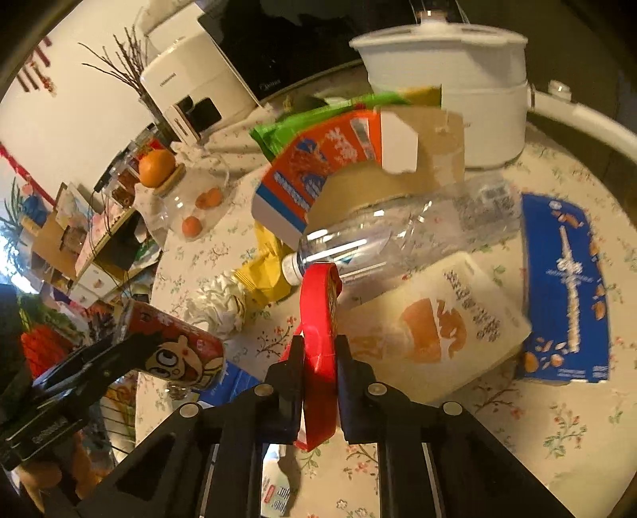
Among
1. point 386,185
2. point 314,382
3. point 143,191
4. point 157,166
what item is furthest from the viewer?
point 143,191

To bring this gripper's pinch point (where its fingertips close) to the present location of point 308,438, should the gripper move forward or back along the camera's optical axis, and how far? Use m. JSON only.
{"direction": "back", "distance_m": 0.033}

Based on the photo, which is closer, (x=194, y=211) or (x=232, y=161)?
(x=194, y=211)

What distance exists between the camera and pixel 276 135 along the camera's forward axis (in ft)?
0.654

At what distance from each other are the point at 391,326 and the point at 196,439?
0.150m

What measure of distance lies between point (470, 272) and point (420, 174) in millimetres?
98

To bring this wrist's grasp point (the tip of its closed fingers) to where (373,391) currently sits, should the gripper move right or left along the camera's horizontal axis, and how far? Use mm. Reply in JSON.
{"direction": "right", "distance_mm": 17}

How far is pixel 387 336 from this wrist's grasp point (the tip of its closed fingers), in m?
0.065

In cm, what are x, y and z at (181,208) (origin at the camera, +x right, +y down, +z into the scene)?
(-26.3, -13.7, 40.2)

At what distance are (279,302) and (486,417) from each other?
0.233 metres

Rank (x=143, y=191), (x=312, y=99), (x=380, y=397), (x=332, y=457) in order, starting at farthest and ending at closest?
(x=143, y=191)
(x=312, y=99)
(x=332, y=457)
(x=380, y=397)

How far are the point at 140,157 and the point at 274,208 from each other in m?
0.650

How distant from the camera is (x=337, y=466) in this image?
15.9 cm

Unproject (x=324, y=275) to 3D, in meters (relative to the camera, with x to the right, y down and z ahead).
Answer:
(0.002, -0.002, 0.126)

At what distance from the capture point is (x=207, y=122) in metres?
0.451

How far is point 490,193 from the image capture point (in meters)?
0.156

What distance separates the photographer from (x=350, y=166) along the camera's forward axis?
21.3 cm

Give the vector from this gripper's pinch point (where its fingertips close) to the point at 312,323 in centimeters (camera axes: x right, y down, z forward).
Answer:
(-0.4, -1.7, -2.2)

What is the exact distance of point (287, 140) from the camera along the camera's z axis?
7.87 inches

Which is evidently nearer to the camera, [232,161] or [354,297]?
[354,297]

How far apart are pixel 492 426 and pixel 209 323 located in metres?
0.286

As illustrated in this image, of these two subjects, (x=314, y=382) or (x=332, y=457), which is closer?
(x=314, y=382)

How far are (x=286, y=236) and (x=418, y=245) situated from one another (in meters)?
0.129

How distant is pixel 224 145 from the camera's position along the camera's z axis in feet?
1.544

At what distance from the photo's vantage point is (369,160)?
201 mm

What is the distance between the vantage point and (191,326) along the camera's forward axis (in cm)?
17.0

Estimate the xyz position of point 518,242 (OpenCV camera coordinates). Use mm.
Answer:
(196, -37, 181)
